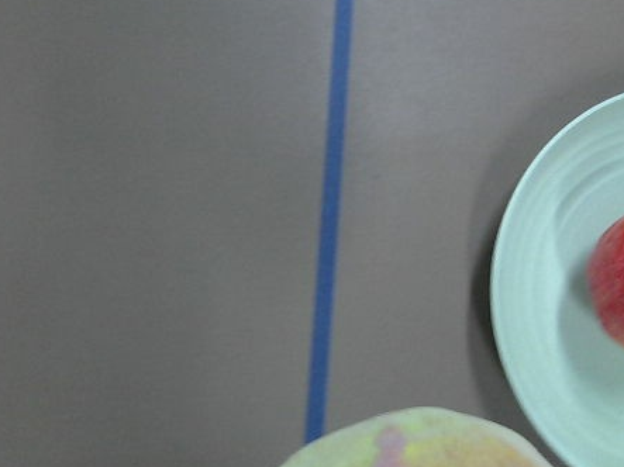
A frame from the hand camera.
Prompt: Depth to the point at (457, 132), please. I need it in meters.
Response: 0.372

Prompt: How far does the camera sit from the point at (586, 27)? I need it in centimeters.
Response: 38.3

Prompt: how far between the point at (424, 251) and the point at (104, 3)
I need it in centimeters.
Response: 22.6

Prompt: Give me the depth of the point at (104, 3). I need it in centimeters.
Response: 37.6

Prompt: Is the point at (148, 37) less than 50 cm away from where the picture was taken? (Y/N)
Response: Y

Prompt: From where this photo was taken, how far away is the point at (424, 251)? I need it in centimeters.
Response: 36.3

